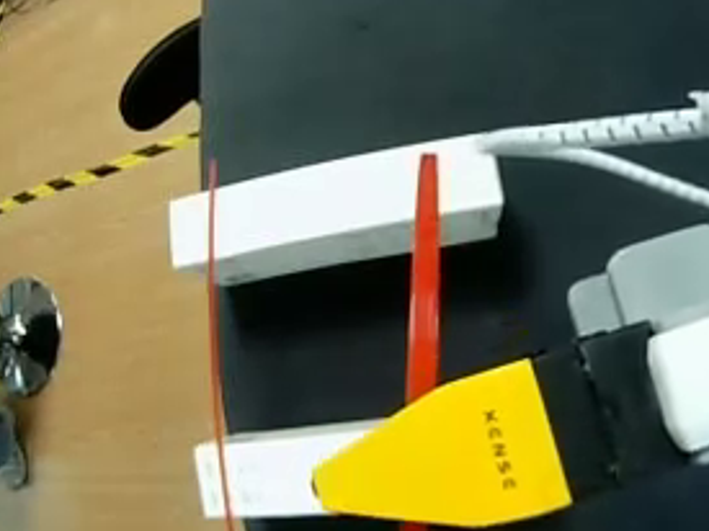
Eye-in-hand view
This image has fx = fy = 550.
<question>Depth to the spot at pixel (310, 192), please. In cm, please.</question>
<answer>It's about 44.0 cm away.</answer>
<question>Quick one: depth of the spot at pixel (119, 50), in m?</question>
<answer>Around 1.668 m.</answer>
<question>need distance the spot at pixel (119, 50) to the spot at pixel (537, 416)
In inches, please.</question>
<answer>Approximately 77.1 in.</answer>
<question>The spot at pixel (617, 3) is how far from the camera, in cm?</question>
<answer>I'd estimate 53.2 cm.</answer>
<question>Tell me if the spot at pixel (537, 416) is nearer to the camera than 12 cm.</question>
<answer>yes</answer>
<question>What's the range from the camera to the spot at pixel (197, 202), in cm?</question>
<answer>Roughly 46.1 cm from the viewpoint.</answer>
